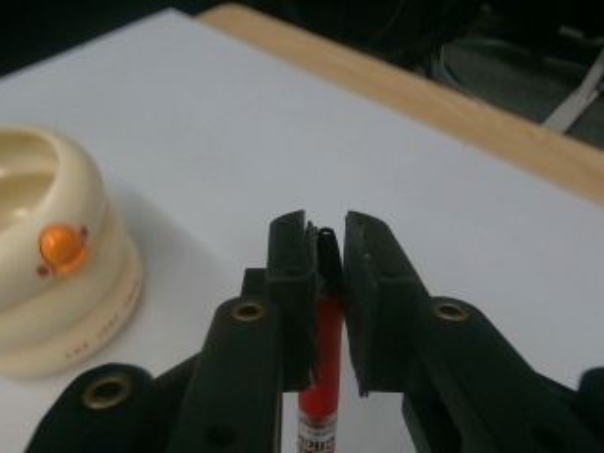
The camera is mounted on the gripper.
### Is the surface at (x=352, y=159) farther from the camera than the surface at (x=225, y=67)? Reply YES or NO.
NO

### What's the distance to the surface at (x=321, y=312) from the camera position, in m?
0.087

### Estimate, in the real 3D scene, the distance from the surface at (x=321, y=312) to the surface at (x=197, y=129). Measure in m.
0.301

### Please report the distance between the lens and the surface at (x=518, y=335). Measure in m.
0.235

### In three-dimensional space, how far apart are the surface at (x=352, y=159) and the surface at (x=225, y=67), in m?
0.187

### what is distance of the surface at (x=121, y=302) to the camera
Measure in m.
0.216

